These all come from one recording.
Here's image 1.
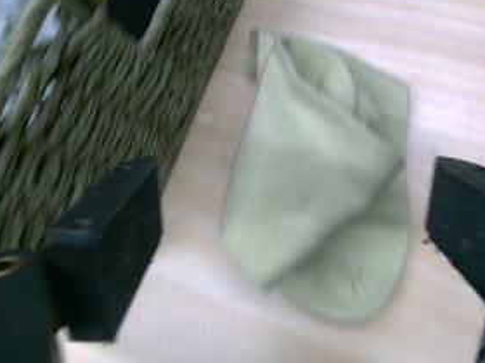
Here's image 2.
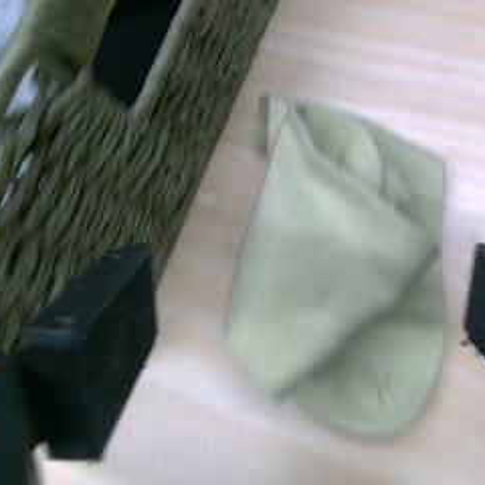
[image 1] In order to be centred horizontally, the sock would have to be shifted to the left.
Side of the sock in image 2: right.
